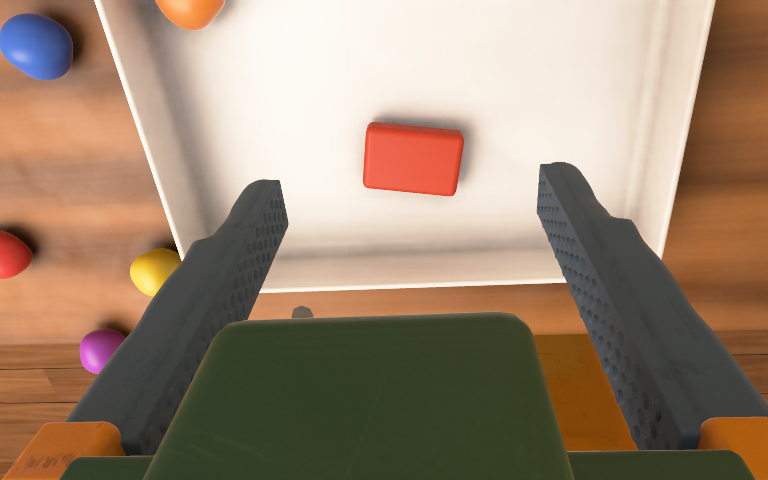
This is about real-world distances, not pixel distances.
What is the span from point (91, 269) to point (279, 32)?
17.8 centimetres

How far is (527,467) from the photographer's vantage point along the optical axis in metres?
0.035

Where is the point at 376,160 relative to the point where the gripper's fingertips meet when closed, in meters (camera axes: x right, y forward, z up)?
(-0.011, 0.069, 0.022)

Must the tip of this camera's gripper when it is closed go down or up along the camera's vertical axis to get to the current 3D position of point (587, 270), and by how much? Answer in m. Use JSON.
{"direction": "down", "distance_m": 0.021}

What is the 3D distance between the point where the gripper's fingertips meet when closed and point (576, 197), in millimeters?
52

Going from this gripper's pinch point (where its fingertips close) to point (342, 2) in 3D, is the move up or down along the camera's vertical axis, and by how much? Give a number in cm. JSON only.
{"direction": "up", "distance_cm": 8.4}

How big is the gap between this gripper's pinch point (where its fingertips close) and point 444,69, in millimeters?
86

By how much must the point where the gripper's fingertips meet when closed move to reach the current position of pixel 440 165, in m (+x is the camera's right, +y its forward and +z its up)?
(0.018, 0.068, 0.019)

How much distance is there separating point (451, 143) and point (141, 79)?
0.133 m

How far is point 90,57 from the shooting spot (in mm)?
238

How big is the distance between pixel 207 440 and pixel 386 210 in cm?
22.6

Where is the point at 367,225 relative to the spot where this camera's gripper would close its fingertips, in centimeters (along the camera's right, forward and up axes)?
(-1.6, 10.1, -0.7)

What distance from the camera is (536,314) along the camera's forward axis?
0.294m

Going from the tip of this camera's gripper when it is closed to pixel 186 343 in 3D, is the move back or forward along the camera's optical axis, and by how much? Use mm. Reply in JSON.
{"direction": "back", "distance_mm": 67}

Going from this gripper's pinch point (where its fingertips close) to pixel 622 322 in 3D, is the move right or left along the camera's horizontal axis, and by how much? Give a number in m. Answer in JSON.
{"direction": "right", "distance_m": 0.036}

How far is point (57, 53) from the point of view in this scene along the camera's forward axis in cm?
22.0

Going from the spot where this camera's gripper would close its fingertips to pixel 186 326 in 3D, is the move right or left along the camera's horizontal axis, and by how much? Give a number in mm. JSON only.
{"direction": "left", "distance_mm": 48}

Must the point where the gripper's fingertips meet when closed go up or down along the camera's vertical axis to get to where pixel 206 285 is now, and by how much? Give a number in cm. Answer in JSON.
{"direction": "down", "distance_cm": 2.5}

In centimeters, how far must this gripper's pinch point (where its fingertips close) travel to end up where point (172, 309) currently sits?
8.4

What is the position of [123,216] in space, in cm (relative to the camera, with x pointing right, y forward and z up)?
(-13.9, 27.9, 1.3)
